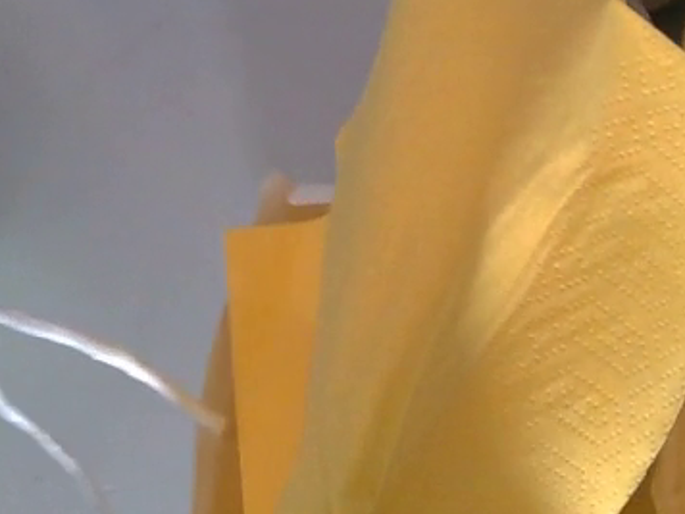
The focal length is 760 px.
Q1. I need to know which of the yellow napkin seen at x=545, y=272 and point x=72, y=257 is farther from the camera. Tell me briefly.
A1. That's point x=72, y=257.

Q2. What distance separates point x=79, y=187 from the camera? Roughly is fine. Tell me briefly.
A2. It's 22 inches away.

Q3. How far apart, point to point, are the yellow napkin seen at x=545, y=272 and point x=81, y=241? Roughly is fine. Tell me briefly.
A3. I'd say 18 inches.

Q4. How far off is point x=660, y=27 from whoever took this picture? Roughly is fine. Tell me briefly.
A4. It's about 18 inches away.

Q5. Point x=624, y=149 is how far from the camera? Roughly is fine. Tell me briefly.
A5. Roughly 5 inches.

